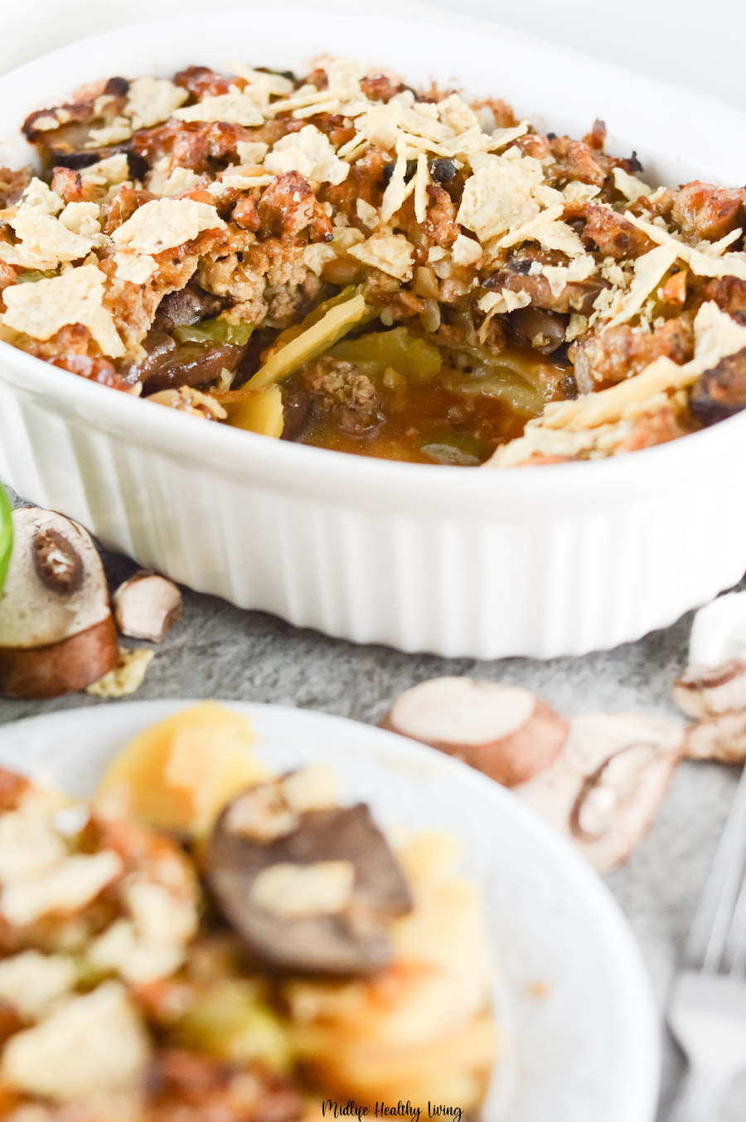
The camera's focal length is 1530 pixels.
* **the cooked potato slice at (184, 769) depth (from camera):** 29.3 cm.
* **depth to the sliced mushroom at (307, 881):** 27.0 cm.
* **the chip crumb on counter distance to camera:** 33.0 cm.
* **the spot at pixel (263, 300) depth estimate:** 36.2 cm.
